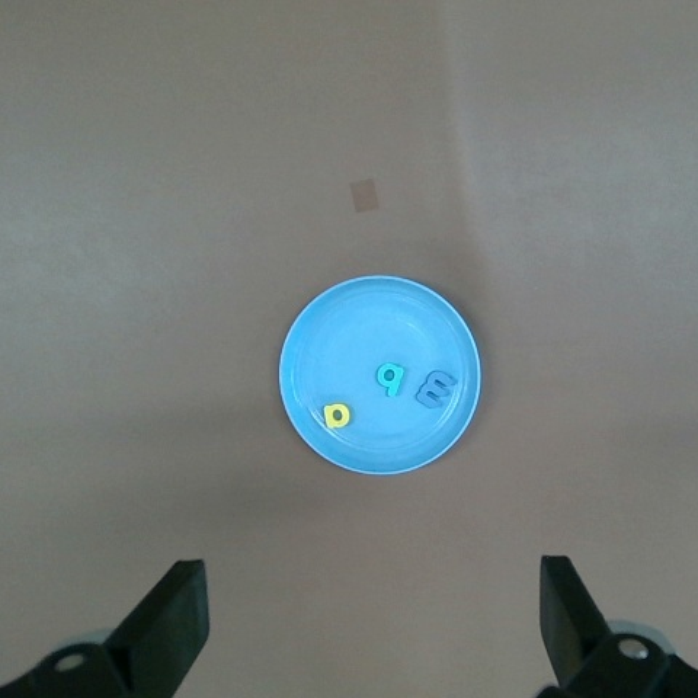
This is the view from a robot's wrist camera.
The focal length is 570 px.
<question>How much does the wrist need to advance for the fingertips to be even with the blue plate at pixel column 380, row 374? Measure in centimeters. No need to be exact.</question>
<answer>41 cm</answer>
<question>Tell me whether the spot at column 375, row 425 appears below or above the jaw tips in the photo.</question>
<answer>above</answer>
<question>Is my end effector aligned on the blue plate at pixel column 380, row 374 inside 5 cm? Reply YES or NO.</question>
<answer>YES</answer>
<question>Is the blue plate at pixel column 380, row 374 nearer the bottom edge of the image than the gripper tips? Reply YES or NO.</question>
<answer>NO</answer>
